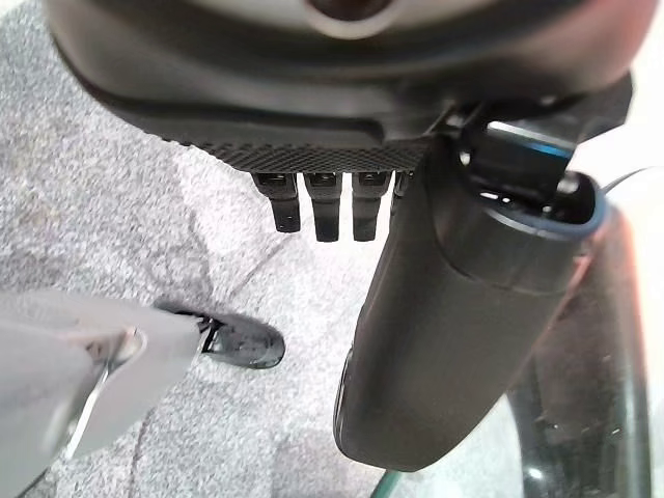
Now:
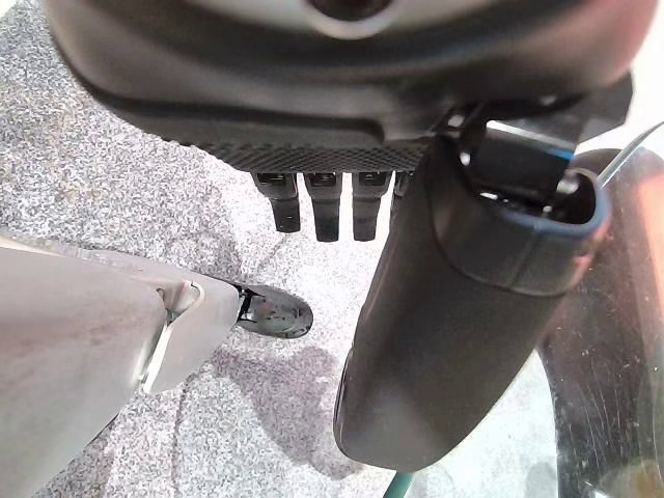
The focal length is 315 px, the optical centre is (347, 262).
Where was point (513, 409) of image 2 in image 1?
[489, 443]
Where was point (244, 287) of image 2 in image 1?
[212, 317]
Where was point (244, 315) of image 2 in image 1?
[210, 346]
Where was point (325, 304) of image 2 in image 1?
[299, 333]
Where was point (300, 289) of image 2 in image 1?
[273, 319]
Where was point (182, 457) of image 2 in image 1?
[138, 494]
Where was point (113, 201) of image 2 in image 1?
[80, 225]
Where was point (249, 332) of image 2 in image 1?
[217, 362]
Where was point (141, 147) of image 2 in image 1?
[114, 171]
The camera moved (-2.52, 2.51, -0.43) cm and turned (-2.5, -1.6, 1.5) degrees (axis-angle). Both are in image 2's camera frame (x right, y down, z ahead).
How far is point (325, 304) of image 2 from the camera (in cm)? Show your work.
Match in image 1: (299, 333)
Lens distortion: small
Corrected for the turn = (299, 333) rotated by (2.5, 1.6, -1.5) degrees = (310, 320)
Parallax in y = 320 - 304 = 16 px
Pixels from centre = 320 - 262 = 58 px
Depth = (focal length * move down - pixels from centre * move ahead) / parallax = (315 * 2.51 - 58 * (-0.43)) / 16 = (790.65 - (-24.94)) / 16 = 815.59 / 16 = 51.0 cm
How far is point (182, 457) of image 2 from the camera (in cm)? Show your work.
Match in image 1: (138, 494)
Lens distortion: small
Corrected for the turn = (138, 494) rotated by (2.5, 1.6, -1.5) degrees = (162, 475)
Parallax in x = 162 - 182 = -20 px
Pixels from centre = 162 - 347 = -185 px
Depth = (focal length * move right - pixels from centre * move ahead) / parallax = (315 * (-2.52) - (-185) * (-0.43)) / (-20) = (-793.8 - 79.55) / (-20) = -873.35 / (-20) = 43.7 cm
